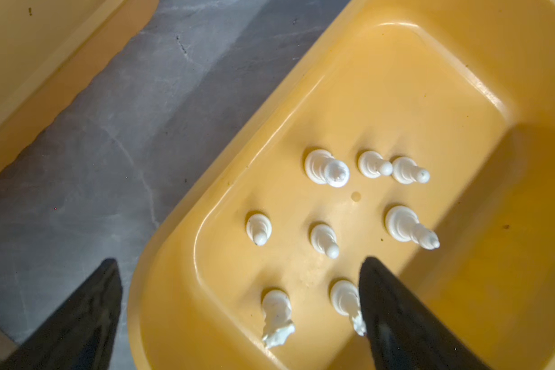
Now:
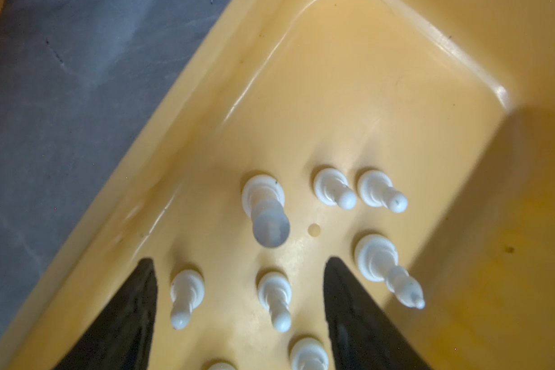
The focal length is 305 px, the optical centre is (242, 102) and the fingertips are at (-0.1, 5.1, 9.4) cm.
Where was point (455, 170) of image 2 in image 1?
[466, 166]
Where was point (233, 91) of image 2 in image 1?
[307, 88]
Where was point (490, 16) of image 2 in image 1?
[496, 52]
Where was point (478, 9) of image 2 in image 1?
[487, 47]
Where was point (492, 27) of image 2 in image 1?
[498, 61]
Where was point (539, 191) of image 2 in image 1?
[530, 185]
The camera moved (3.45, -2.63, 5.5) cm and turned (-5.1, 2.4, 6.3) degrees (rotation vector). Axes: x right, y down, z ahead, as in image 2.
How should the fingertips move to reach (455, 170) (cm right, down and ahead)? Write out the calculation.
Match in image 1: (466, 166)
Lens distortion: small
Corrected for the turn = (466, 166) rotated by (5.1, -2.4, -6.3) degrees = (449, 114)
Disparity in y = 114 - 170 = -56 px
Pixels from centre = 114 - 102 = 12 px
Depth = (focal length · move down - pixels from centre · move ahead) / disparity = (305 · (-2.63) - 12 · 5.5) / (-56) = (-802.15 - 66) / (-56) = -868.15 / (-56) = 15.5 cm
Right of the camera ≈ 10.9 cm
Down from the camera ≈ 3.3 cm
Offset = (right, down, depth) - fingertips = (10.9, 3.3, 15.5) - (-0.1, 5.1, 9.4) = (11.0, -1.8, 6.1) cm
Between the fingers? no
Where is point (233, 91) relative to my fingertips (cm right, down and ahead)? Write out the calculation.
Match in image 1: (307, 88)
Lens distortion: small
Corrected for the turn = (307, 88) rotated by (5.1, -2.4, -6.3) degrees = (291, 54)
Disparity in x = 291 - 233 = 58 px
Pixels from centre = 291 - 242 = 49 px
Depth = (focal length · move right - pixels from centre · move ahead) / disparity = (305 · 3.45 - 49 · 5.5) / 58 = (1052.25 - 269.5) / 58 = 782.75 / 58 = 13.5 cm
Right of the camera = (x - centre x) · depth / focal length = (233 - 242) · 13.5 / 305 = -0.4 cm
Down from the camera = (y - centre y) · depth / focal length = (91 - 102) · 13.5 / 305 = -0.5 cm
Offset = (right, down, depth) - fingertips = (-0.4, -0.5, 13.5) - (-0.1, 5.1, 9.4) = (-0.3, -5.6, 4.1) cm
Between the fingers? no
